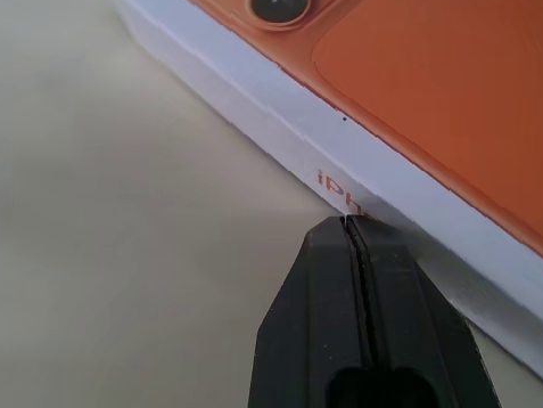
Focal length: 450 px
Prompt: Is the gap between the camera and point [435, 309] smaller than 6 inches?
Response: yes

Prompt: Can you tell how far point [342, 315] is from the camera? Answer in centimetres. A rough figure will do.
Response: 6

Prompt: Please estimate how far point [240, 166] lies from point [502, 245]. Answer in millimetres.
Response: 64

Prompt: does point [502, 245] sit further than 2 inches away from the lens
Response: yes

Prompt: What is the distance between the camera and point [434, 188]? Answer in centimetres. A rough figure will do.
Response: 8

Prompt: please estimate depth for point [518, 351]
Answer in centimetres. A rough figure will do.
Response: 9

